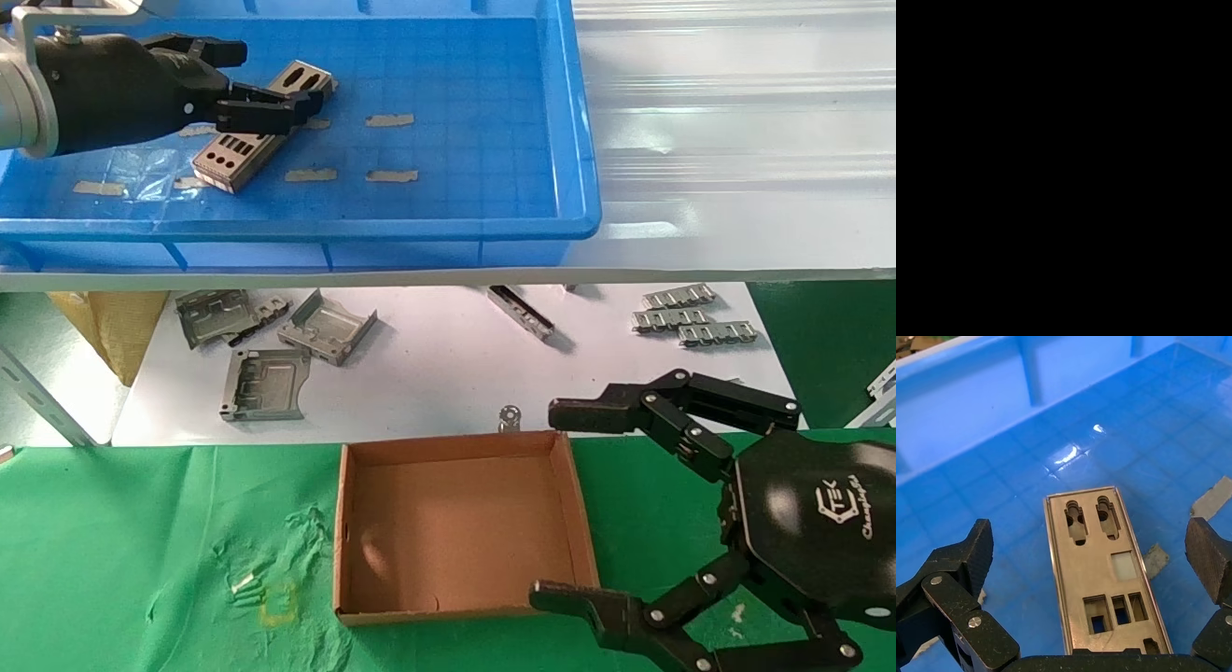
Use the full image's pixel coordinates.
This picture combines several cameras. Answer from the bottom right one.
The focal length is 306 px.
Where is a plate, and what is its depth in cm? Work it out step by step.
Position in the image: (1098, 567)
Endpoints: (1055, 582), (1144, 568)
Apparent size = √((1144 - 1055)² + (582 - 568)²) = 90 px
Actual size ≈ 4.6 cm
Distance from the camera = focal length × actual size / apparent size = 306 × 4.6 / 90 = 15.6 cm
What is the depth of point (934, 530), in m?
0.194
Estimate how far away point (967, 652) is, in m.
0.082
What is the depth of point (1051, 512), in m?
0.177
